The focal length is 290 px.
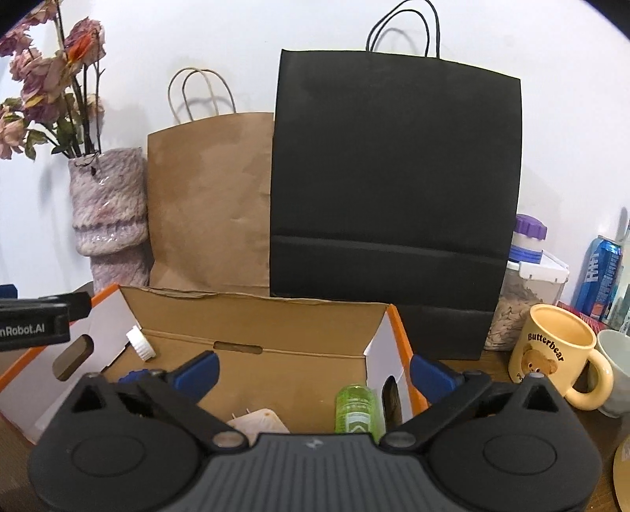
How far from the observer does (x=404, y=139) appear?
0.245 m

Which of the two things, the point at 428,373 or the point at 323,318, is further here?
the point at 323,318

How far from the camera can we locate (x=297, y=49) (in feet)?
1.001

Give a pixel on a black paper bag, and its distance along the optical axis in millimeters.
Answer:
(394, 189), 265 millimeters

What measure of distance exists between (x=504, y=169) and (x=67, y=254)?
2.754ft

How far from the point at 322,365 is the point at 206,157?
11.37 inches

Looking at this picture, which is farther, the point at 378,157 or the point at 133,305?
the point at 133,305

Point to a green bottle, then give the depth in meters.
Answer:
[356,408], 0.214 meters

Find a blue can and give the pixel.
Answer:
(601, 276)

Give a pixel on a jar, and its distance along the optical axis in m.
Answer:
(528, 292), 0.282 m

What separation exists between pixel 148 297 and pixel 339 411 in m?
0.258

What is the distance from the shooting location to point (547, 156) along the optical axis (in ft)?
1.003

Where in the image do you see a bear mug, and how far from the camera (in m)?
[555,357], 0.218 m

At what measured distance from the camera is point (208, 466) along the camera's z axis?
0.046m

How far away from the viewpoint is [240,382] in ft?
0.915

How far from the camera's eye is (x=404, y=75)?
220 millimetres

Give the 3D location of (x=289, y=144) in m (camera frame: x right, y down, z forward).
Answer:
(-0.026, -0.137, 0.263)

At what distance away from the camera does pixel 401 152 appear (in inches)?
9.86

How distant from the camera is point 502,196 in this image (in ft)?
0.795

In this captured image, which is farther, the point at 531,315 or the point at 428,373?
the point at 531,315

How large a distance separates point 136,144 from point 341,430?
514 millimetres

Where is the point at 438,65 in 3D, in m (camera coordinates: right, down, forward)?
(0.119, -0.214, 0.208)
